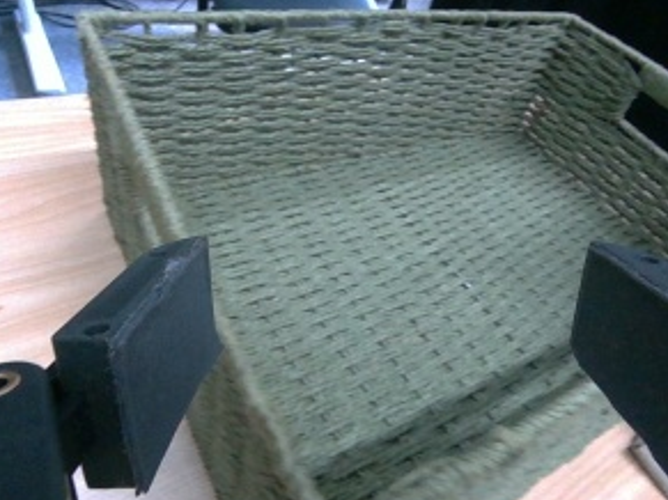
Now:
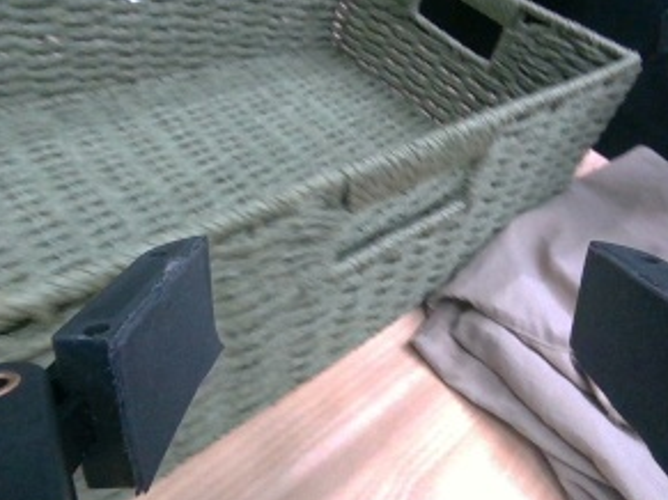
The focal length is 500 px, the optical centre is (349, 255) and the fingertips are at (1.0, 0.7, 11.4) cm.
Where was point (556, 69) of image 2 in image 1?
out of view
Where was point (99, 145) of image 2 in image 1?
[338, 217]
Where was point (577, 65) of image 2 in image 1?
out of view
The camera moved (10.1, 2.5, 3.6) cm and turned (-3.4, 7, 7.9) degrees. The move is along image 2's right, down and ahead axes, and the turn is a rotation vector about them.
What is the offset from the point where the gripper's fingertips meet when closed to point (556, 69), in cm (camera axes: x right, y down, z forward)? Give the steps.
In image 1: out of view, so can't triangulate
Estimated depth ≈ 31.4 cm
Right of the camera = (x − centre x) × depth ÷ focal length = (556 − 349) × 31.4 ÷ 500 = 13.0 cm
Down from the camera = (y − centre y) × depth ÷ focal length = (69 − 255) × 31.4 ÷ 500 = -11.7 cm
Offset = (right, down, depth) − fingertips = (13.0, -11.7, 31.4) − (1.0, 0.7, 11.4) = (12.0, -12.4, 20.0) cm
Between the fingers? no
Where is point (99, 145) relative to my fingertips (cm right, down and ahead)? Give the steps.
In image 1: (338, 217)
Lens distortion: small
With the camera's turn undone = (338, 217) rotated by (3.4, -7, -7.9) degrees = (269, 193)
Parallax in x = 269 − 99 = 170 px
Pixels from centre = 269 − 349 = -80 px
Depth = (focal length × move right − pixels from centre × move ahead) ÷ parallax = (500 × 10.1 − (-80) × 3.6) ÷ 170 = (5050 − (-288)) ÷ 170 = 5338 ÷ 170 = 31.4 cm
Right of the camera = (x − centre x) × depth ÷ focal length = (99 − 349) × 31.4 ÷ 500 = -15.7 cm
Down from the camera = (y − centre y) × depth ÷ focal length = (145 − 255) × 31.4 ÷ 500 = -6.9 cm
Offset = (right, down, depth) − fingertips = (-15.7, -6.9, 31.4) − (1.0, 0.7, 11.4) = (-16.7, -7.6, 20.0) cm
Between the fingers? no
